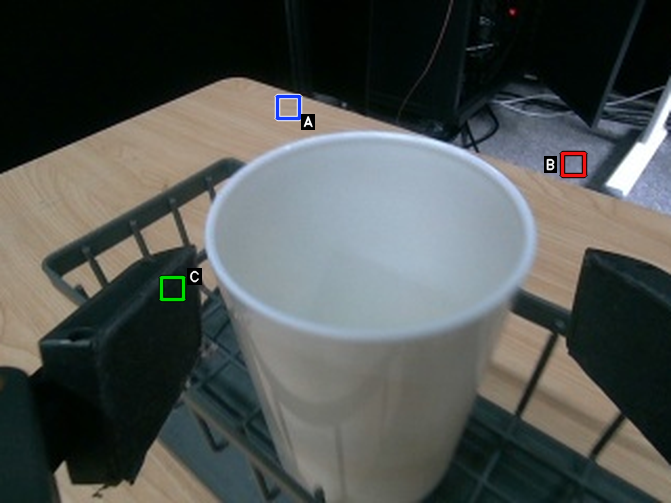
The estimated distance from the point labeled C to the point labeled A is 17.2 inches.
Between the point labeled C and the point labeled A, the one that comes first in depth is the point labeled C.
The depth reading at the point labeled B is 58.1 inches.
